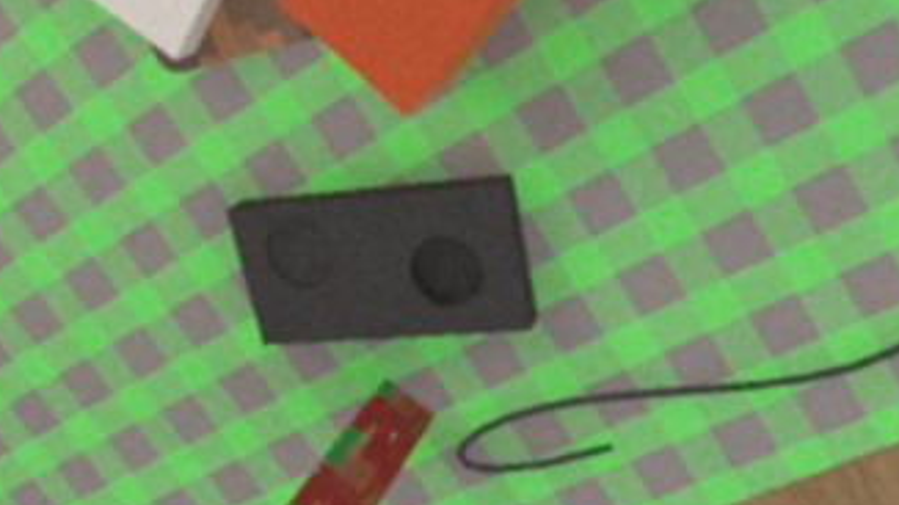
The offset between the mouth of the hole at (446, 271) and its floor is 0.9 cm.
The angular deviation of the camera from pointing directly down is 28 degrees.
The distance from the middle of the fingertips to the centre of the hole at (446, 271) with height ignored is 13.6 cm.
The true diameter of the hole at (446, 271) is 3.1 cm.
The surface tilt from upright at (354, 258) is 90 degrees.
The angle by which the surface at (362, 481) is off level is 90 degrees.
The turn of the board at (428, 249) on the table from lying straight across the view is 12 degrees.
